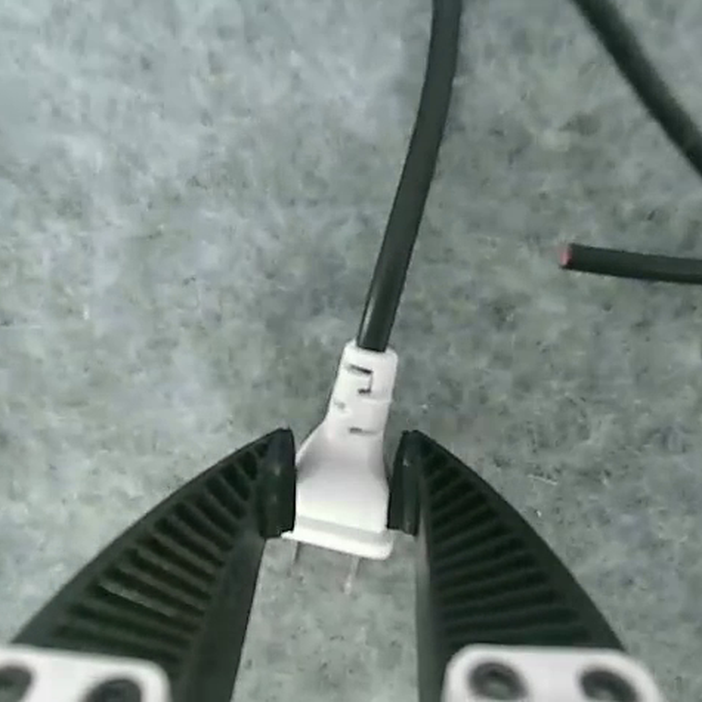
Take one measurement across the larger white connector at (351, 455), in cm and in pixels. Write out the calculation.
True span ~ 3.8 cm
Endpoints: (337, 550), (367, 350)
Apparent span = sqrt((367 - 337)**2 + (550 - 350)**2) = 202 px
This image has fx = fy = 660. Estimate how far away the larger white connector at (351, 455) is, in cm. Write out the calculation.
Distance = focal length * true span / apparent span = 660 * 3.8 / 202 = 12.4 cm
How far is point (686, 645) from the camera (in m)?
0.137
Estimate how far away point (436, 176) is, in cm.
12.1
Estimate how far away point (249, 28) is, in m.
0.119
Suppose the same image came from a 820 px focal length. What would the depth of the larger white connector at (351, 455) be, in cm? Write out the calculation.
Distance = focal length * true span / apparent span = 820 * 3.8 / 202 = 15.4 cm
